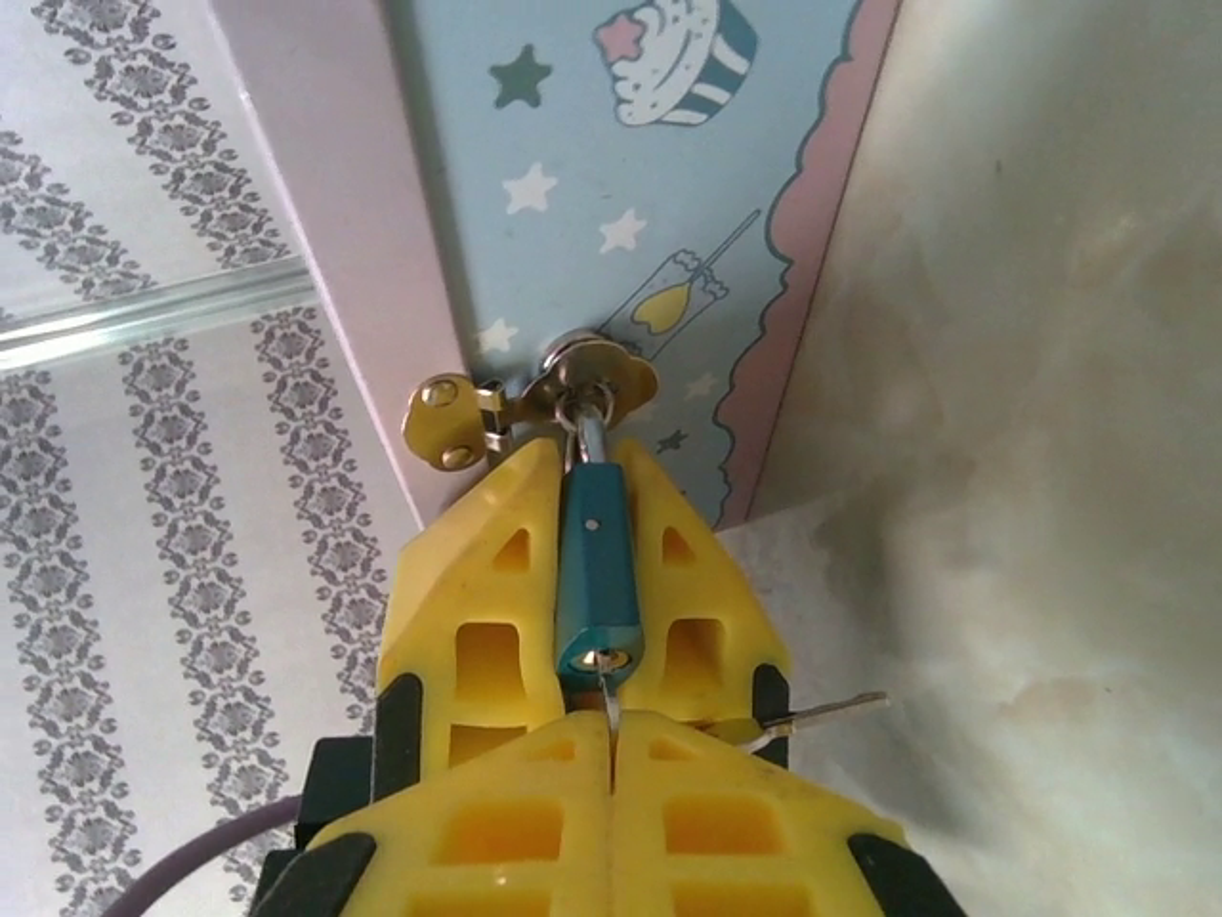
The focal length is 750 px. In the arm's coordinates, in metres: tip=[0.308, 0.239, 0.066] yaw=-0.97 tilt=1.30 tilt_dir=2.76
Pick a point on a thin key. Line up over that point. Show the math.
Thin key: at (608, 686)
Going straight down, the gripper lands at: (1000, 610)
Error right in the picture ≈ -0.008 m
Error up in the picture ≈ -0.002 m
Picture right, in the arm's axes = (cos(yaw), sin(yaw)) = (cos(-0.97), sin(-0.97)) = (0.565, -0.825)
Picture up, in the arm's axes = (-sin(yaw), cos(yaw)) = (0.825, 0.565)
Move = error right × picture right + error up × picture up = -0.008 × (0.565, -0.825) + (-0.002) × (0.825, 0.565) = (-0.006, 0.005) m
New position = tip + move = (0.308, 0.239) + (-0.006, 0.005) = (0.302, 0.244) m
Distance to move = √((-0.006)² + 0.005²) = 0.008 m
Lined up before the move (within 0.02 m)? 0.008 < 0.02, so yes
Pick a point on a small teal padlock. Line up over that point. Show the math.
Small teal padlock: at (602, 564)
Going straight down, the gripper lands at: (1000, 610)
Error right in the picture ≈ -0.019 m
Error up in the picture ≈ 0.011 m
Picture right, in the arm's axes = (cos(yaw), sin(yaw)) = (cos(-0.97), sin(-0.97)) = (0.565, -0.825)
Picture up, in the arm's axes = (-sin(yaw), cos(yaw)) = (0.825, 0.565)
Move = error right × picture right + error up × picture up = -0.019 × (0.565, -0.825) + 0.011 × (0.825, 0.565) = (-0.002, 0.022) m
New position = tip + move = (0.308, 0.239) + (-0.002, 0.022) = (0.306, 0.261) m
Distance to move = √((-0.002)² + 0.022²) = 0.022 m
Lined up before the move (within 0.02 m)? 0.022 ≥ 0.02, so no
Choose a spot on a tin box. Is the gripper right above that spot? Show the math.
Tin box: at (629, 191)
Going straight down, the gripper lands at: (1000, 610)
Error right in the picture ≈ -0.054 m
Error up in the picture ≈ 0.037 m
Picture right, in the arm's axes = (cos(yaw), sin(yaw)) = (cos(-0.97), sin(-0.97)) = (0.565, -0.825)
Picture up, in the arm's axes = (-sin(yaw), cos(yaw)) = (0.825, 0.565)
Move = error right × picture right + error up × picture up = -0.054 × (0.565, -0.825) + 0.037 × (0.825, 0.565) = (0.000, 0.065) m
New position = tip + move = (0.308, 0.239) + (0.000, 0.065) = (0.308, 0.304) m
Distance to move = √(0.000² + 0.065²) = 0.065 m
Lined up (within 0.02 m)? 0.065 ≥ 0.02, so no
